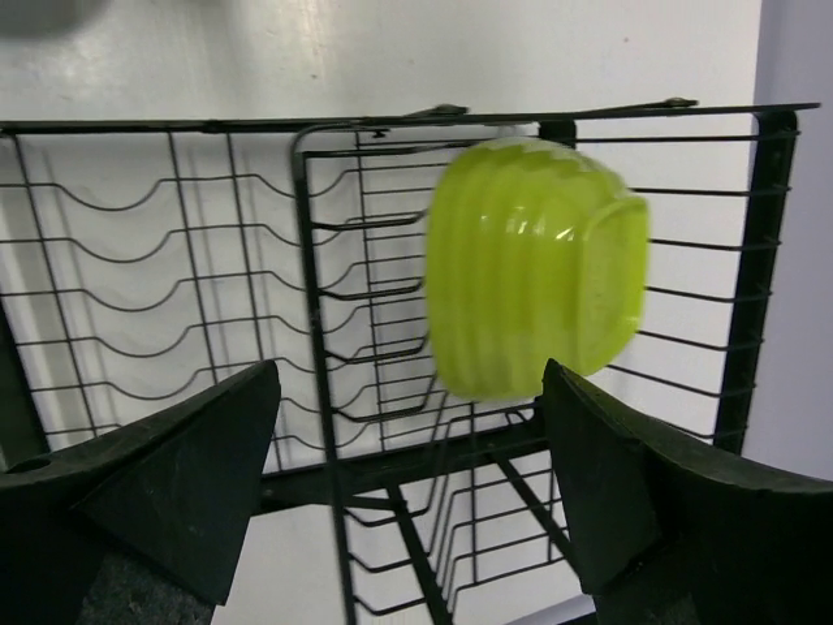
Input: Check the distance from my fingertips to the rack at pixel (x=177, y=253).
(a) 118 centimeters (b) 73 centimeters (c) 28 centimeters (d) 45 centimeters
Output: (c)
